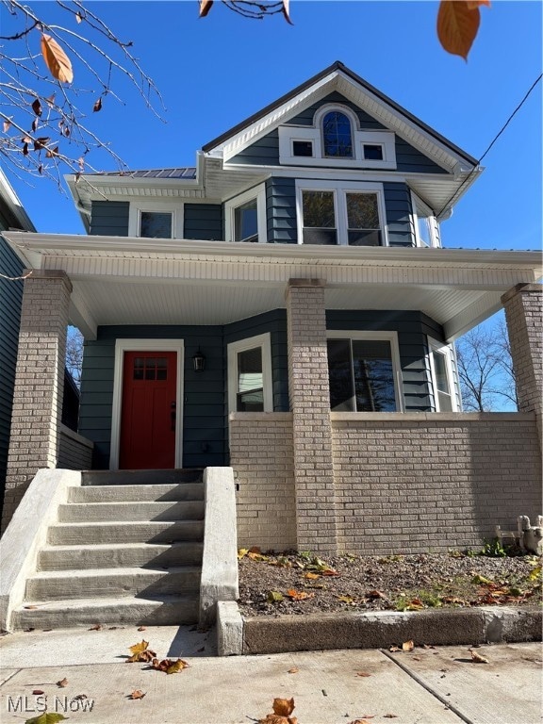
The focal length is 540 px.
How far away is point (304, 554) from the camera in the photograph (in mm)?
6074

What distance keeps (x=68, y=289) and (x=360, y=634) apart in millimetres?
5441

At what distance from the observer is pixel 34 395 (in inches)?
247

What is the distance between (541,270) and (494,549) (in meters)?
3.90

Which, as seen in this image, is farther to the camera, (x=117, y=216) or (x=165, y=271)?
(x=117, y=216)

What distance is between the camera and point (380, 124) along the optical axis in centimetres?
1028

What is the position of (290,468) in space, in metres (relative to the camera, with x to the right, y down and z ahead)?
(0.24, 1.33, 6.64)

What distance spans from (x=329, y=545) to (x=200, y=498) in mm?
1624

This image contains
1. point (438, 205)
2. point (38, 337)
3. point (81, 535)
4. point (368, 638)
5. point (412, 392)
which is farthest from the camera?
point (438, 205)

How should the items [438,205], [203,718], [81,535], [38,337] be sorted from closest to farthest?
[203,718], [81,535], [38,337], [438,205]

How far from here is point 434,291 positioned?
27.6 feet

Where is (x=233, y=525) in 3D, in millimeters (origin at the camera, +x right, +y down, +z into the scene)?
(-342, 1464, 4793)

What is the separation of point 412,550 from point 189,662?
396 cm

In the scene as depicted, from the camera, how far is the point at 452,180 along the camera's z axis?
10.1 metres

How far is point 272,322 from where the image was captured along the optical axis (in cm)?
893

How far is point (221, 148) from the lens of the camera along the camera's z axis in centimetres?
935

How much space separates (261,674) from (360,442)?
13.3 ft

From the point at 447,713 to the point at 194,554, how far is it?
2.86 m

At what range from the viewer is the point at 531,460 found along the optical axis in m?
7.00

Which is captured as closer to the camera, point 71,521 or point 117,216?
point 71,521

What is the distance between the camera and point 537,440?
7051 millimetres

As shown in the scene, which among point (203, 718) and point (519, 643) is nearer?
point (203, 718)

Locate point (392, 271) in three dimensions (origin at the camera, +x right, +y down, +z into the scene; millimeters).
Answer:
(1690, -1256, 7473)
